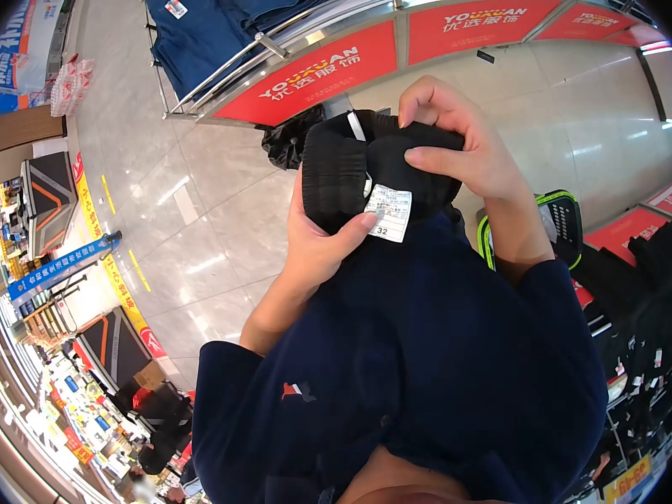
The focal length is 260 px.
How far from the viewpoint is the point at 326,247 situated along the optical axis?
8.52 inches

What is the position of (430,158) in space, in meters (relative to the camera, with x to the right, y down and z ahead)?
(0.069, -0.069, 0.172)

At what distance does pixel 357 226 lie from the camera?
202 millimetres

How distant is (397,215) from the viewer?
202mm

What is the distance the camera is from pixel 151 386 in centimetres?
286.7

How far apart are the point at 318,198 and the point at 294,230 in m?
0.043

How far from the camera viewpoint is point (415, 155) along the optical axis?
0.586ft

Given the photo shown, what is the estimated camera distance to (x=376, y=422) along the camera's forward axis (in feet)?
0.568

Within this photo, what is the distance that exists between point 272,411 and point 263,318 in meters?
0.144

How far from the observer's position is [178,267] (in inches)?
82.81

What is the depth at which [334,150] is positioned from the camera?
183 mm

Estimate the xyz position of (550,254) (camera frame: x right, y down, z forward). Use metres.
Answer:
(0.278, 0.003, 0.250)

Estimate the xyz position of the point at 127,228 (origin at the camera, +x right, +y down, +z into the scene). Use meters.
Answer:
(-2.355, -0.269, 2.225)

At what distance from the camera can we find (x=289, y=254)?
0.821 feet
